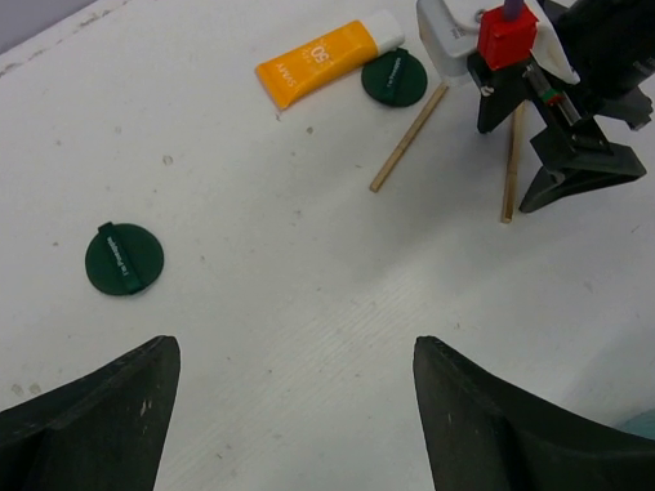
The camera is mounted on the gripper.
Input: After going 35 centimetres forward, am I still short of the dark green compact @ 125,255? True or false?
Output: false
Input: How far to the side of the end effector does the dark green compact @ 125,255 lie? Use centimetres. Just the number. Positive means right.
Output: -11.9
